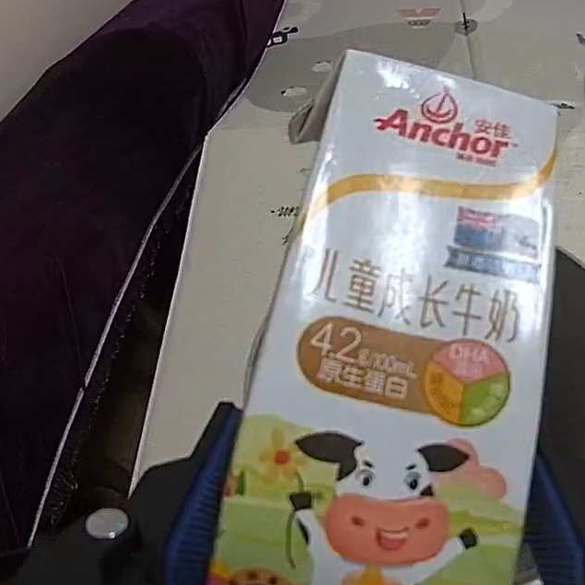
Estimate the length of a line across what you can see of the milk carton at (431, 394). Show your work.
Real size ≈ 4.8 cm
Edge pixels: (256, 357), (539, 417)
Size in the image = √((539 - 256)² + (417 - 357)²) = 289 px
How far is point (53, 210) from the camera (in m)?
0.58
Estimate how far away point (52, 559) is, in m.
0.06
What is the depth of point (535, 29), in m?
0.99
